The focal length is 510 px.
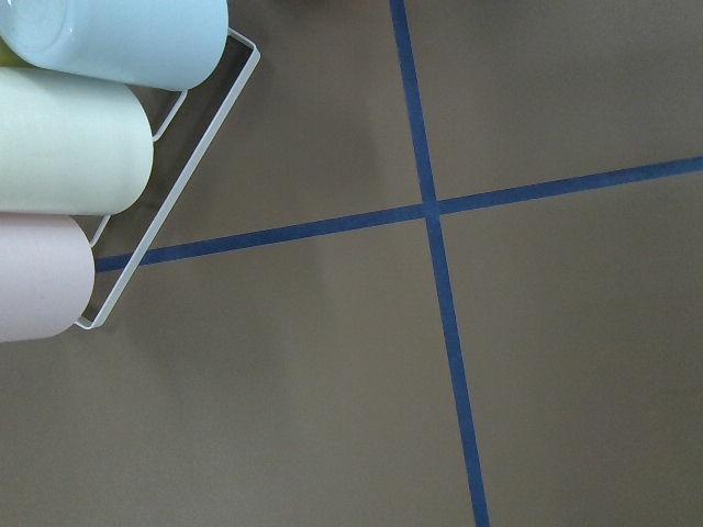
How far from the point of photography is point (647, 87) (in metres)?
0.342

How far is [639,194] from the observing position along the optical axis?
1.129 ft

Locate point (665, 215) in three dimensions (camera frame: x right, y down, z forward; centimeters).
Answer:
(21.1, -3.4, 34.4)

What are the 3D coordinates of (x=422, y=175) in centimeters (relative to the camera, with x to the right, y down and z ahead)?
(4.8, -6.2, 34.8)

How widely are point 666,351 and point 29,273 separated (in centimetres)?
38.4

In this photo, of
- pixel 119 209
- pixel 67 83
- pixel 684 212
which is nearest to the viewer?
pixel 67 83

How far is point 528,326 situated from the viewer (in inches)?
13.74

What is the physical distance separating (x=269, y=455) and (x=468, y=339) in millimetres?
160

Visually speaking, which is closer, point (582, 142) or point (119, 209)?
point (119, 209)

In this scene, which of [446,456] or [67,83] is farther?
[446,456]

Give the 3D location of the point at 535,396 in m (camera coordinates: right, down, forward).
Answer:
(0.126, 0.089, 0.350)

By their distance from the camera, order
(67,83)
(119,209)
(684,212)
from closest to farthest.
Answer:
(67,83)
(119,209)
(684,212)

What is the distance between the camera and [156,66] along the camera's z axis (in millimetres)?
245

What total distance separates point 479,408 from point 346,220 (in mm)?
159

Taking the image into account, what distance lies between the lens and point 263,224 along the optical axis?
0.353m

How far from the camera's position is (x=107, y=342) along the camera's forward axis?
359 mm

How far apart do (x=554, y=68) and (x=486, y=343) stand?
19.1 cm

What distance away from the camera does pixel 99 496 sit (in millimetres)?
363

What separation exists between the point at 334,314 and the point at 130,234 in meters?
0.153

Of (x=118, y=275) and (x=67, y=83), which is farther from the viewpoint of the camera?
(x=118, y=275)

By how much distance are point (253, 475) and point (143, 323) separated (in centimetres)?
13.2

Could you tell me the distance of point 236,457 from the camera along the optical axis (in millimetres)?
359

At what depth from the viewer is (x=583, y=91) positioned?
0.343 m
